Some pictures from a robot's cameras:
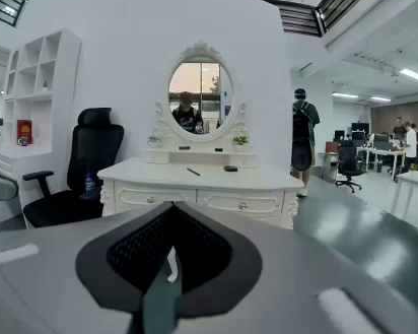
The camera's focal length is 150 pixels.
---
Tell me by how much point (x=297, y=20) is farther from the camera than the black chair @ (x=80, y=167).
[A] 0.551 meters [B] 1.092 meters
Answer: [B]
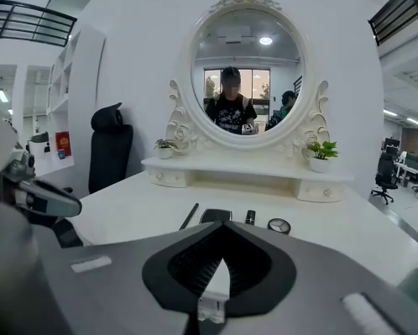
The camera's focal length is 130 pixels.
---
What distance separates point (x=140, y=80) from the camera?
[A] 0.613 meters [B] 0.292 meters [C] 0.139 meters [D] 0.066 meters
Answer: [A]
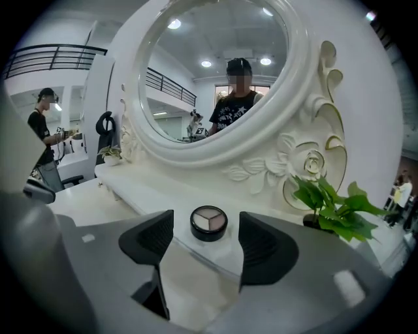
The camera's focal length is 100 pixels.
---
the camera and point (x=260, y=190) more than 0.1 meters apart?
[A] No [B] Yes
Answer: [B]
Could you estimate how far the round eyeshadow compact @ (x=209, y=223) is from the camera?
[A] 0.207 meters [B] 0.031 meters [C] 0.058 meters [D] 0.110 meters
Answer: [D]
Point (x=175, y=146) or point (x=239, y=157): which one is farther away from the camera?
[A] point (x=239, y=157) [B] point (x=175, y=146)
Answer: [B]
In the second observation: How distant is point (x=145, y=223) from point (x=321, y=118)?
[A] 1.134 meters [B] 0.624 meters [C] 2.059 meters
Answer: [B]
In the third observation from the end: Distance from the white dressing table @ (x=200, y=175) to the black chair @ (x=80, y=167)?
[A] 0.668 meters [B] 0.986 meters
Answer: [B]
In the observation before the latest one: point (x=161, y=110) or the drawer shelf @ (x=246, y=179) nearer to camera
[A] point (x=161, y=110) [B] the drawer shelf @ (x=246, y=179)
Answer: [B]
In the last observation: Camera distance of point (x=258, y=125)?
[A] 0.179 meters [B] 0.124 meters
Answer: [B]
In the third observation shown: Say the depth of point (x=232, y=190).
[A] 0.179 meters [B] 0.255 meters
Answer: [A]
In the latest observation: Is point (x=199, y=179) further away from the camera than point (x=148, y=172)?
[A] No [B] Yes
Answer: [A]
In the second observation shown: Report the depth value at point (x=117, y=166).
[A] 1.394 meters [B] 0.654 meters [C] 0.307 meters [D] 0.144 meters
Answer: [B]
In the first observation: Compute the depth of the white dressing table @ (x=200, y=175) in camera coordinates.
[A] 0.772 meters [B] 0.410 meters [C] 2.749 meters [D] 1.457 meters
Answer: [A]
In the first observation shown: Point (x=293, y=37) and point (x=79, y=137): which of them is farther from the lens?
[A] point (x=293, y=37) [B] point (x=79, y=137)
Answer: [A]
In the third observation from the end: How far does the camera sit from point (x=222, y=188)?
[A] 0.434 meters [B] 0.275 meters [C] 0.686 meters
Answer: [C]
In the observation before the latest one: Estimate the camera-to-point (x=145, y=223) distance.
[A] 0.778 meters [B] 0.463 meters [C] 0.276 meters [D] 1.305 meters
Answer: [C]
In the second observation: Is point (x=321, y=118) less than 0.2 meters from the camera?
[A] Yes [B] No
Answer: [B]
